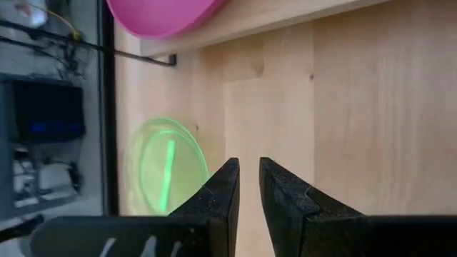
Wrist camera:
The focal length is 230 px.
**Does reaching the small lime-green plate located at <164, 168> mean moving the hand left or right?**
left

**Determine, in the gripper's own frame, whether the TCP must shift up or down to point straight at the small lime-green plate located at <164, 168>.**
down

